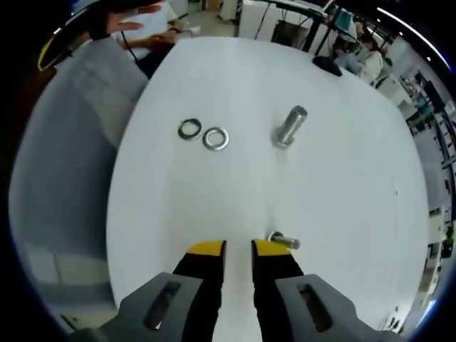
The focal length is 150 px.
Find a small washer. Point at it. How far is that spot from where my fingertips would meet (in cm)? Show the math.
Where the fingertips would meet: pixel (238, 243), depth ≈ 12.5 cm
Small washer: pixel (216, 130), depth ≈ 20.0 cm
Forward = object depth − fingertip depth = 20.0 − 12.5 = 7.5 cm
Right of the fingertips ≈ -2.8 cm
Down from the fingertips ≈ -12.2 cm
Total distance = √(forward² + right² + down²) = √(7.5² + (-2.8)² + (-12.2)²) = 14.6 cm
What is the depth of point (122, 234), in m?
0.143
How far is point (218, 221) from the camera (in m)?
0.163
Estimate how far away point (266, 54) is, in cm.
29.2
